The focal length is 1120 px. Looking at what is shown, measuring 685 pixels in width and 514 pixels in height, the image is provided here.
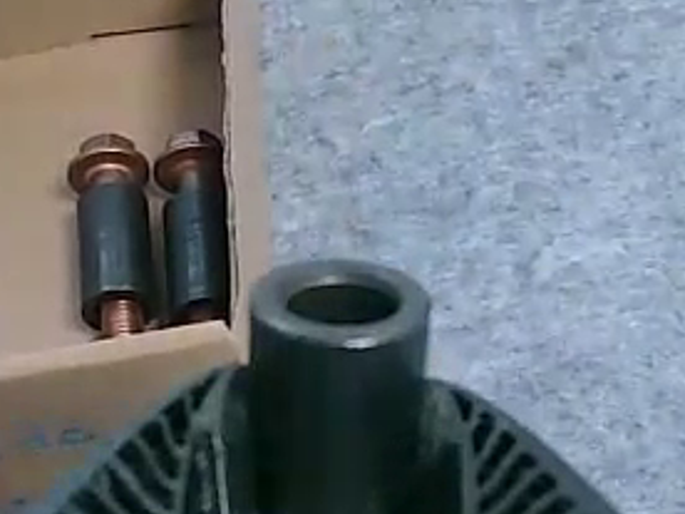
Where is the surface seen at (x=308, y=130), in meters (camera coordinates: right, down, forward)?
(-0.009, -0.035, 0.311)

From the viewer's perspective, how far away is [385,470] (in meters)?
0.107

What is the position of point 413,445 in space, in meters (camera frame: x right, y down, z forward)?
(0.007, 0.018, 0.109)

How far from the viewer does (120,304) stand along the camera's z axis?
26.7 centimetres

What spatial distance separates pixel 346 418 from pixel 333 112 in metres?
0.217

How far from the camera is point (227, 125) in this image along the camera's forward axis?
0.245 meters

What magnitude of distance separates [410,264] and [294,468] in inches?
6.82

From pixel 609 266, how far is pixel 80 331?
0.130m

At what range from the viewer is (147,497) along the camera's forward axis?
0.102 m

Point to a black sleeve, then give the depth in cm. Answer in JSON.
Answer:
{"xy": [331, 343], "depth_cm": 10.1}

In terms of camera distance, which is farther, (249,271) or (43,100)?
(43,100)

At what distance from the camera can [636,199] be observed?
0.279m

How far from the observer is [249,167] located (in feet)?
0.852

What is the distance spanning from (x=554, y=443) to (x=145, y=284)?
102 millimetres

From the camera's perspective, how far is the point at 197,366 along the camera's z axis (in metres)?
0.220

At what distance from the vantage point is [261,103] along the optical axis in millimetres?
318

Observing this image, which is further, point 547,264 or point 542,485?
point 547,264
